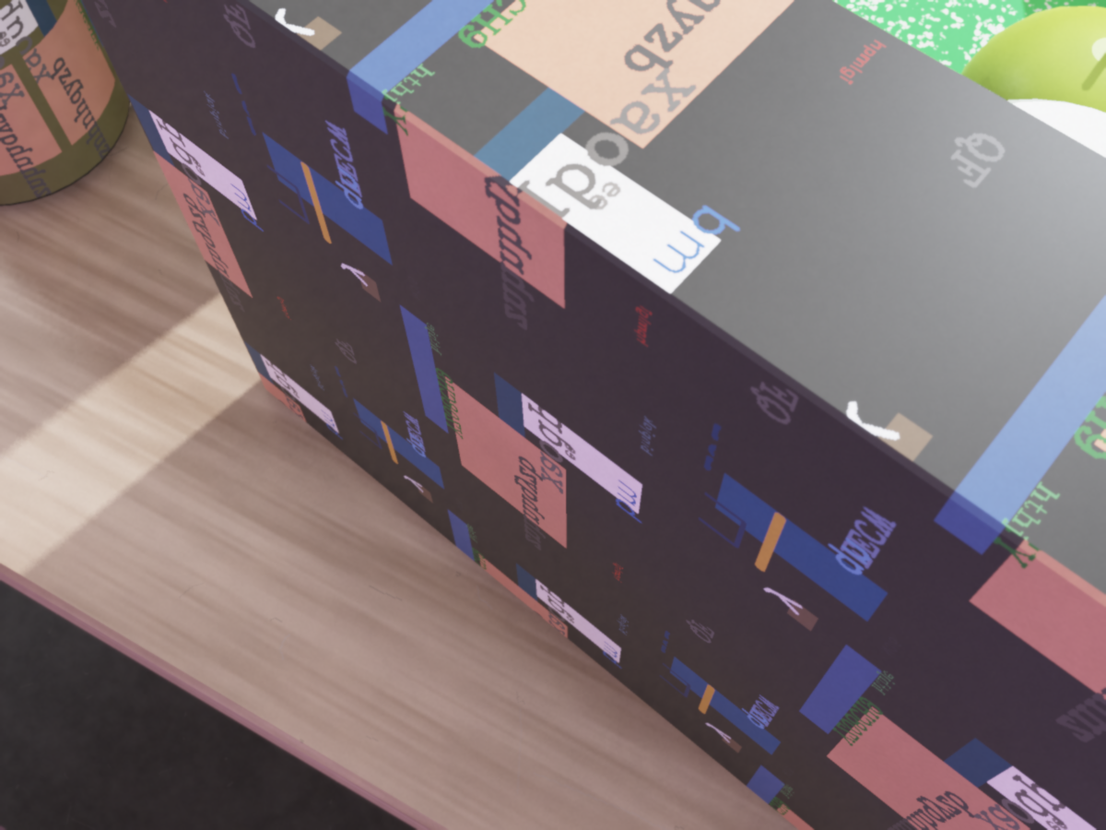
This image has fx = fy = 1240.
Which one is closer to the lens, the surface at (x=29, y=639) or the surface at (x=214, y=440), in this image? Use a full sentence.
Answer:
Of the surface at (x=29, y=639) and the surface at (x=214, y=440), nearest the camera position is the surface at (x=214, y=440).
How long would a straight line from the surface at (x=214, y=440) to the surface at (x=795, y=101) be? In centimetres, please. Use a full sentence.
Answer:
The surface at (x=214, y=440) and the surface at (x=795, y=101) are 23.5 centimetres apart.
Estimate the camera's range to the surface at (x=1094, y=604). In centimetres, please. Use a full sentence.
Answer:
Relative to the camera, the surface at (x=1094, y=604) sits at a depth of 14.0 centimetres.
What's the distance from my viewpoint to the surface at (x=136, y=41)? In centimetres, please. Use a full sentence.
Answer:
By my estimate, the surface at (x=136, y=41) is 22.4 centimetres from the camera.
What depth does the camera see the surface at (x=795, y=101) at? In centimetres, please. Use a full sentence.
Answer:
The range from the camera to the surface at (x=795, y=101) is 17.0 centimetres.
